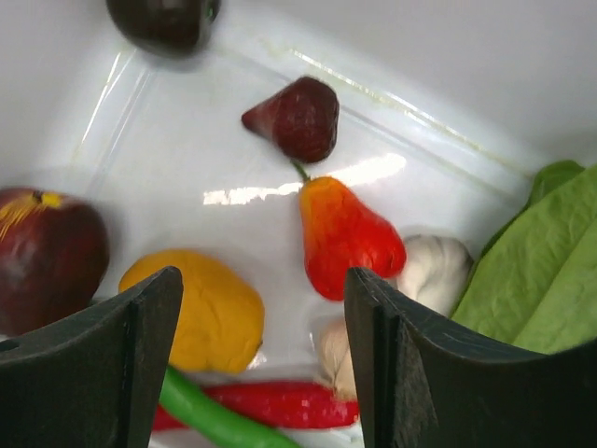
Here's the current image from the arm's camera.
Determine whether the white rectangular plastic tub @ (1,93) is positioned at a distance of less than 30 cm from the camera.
yes
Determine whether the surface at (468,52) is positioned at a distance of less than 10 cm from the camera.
no
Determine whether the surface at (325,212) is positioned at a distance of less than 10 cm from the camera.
no
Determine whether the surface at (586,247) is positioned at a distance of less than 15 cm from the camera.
no
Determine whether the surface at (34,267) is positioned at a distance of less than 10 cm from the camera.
no
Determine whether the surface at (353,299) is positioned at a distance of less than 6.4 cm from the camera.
no
